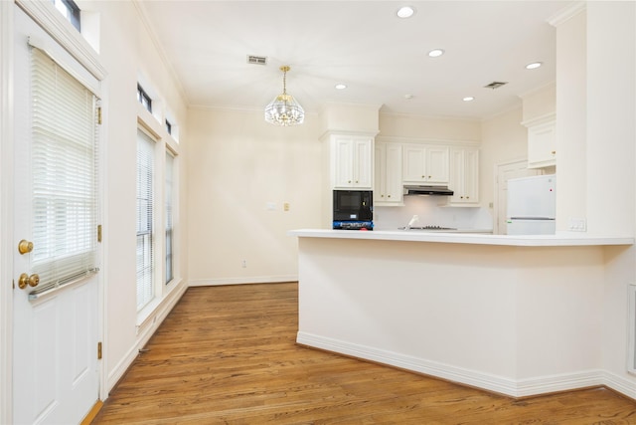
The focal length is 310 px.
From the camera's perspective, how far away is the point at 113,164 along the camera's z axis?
212 cm

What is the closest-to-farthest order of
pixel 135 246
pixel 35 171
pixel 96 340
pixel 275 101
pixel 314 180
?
pixel 35 171 < pixel 96 340 < pixel 135 246 < pixel 275 101 < pixel 314 180

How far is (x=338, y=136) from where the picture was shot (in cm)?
499

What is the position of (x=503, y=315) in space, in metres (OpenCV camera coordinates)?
(1.24, 0.68, 2.06)

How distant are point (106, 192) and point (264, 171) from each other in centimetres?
347

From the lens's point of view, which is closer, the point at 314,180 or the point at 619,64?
the point at 619,64

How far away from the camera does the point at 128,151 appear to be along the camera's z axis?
94.5 inches

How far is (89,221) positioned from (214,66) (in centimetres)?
266

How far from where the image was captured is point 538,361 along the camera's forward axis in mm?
2070

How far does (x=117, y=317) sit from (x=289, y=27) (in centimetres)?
290

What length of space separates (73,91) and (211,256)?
3838 mm

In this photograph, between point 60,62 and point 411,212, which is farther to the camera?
point 411,212

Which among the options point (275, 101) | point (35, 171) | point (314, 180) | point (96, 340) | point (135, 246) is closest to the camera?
point (35, 171)

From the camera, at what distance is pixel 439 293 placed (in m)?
2.28

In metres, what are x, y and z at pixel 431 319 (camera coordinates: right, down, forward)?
(0.85, 0.80, 2.31)

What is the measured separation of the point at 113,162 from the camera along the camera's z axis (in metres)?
2.12

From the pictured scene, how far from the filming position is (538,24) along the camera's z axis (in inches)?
115

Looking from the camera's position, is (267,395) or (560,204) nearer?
(267,395)

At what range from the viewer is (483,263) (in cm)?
212

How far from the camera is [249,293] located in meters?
4.71

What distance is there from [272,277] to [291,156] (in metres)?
2.14

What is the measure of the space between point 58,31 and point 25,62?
1.08 ft

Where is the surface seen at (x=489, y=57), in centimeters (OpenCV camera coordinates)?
(198, -179, 356)
